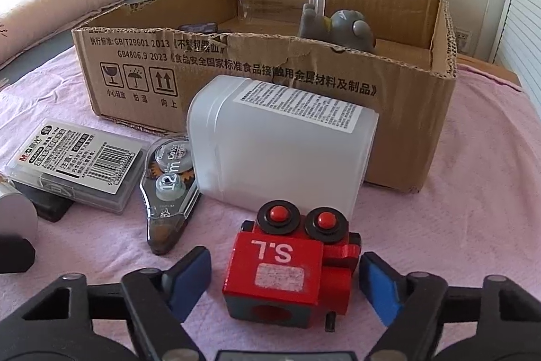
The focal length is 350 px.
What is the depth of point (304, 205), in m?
0.162
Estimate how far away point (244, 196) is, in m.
0.175
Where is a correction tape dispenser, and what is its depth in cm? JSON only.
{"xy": [168, 191], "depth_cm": 18.5}
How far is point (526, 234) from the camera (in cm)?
17.5
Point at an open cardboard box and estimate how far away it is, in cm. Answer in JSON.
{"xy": [269, 71], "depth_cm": 17.6}
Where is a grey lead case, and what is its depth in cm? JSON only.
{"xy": [75, 161], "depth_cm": 18.7}
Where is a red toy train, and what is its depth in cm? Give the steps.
Location: (288, 270)
Edge pixels: (231, 255), (352, 274)
Size in pixels = √((352 - 231)² + (274 - 255)²) = 122 px
Physical size ≈ 4.9 cm
Depth = focal length · physical size / size in pixels = 350 · 4.9 / 122 = 14.1 cm
